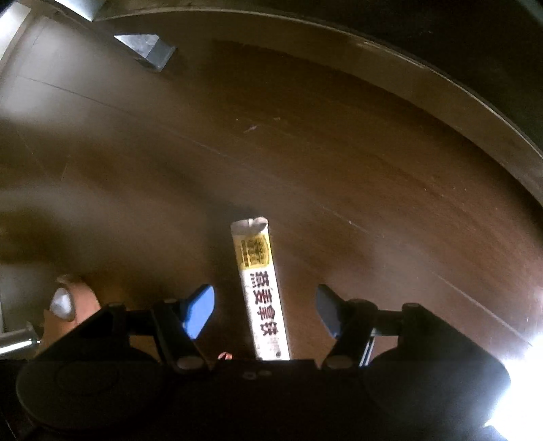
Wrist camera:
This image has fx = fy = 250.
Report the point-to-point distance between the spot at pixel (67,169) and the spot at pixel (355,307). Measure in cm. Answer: 38.4 centimeters.
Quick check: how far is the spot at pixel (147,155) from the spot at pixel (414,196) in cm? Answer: 24.9 centimeters.
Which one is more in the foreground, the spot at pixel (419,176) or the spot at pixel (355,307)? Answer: The spot at pixel (355,307).
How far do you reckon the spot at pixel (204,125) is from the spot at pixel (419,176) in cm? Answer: 19.1 centimeters.
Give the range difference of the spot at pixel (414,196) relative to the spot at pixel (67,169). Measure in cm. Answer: -9.3 centimeters.
